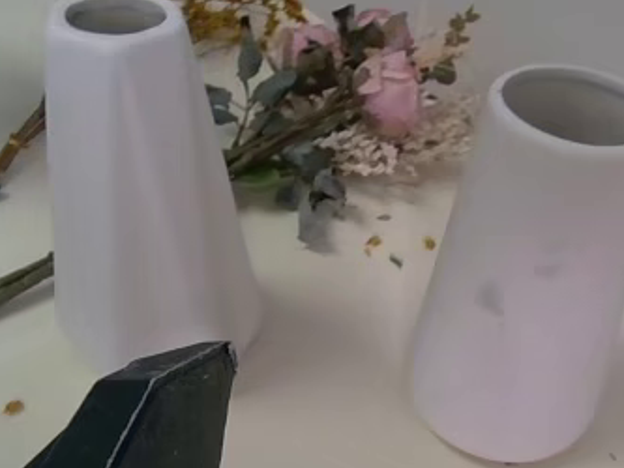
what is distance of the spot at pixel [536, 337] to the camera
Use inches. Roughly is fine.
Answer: Approximately 9 in.
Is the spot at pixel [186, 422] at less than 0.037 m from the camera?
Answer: No.
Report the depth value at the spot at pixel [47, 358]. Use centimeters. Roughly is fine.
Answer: Approximately 32 cm.
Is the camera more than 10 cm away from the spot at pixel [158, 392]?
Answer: No.
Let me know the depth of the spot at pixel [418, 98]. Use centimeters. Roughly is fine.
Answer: Approximately 40 cm.
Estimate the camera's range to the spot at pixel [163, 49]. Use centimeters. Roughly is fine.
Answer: Approximately 24 cm.
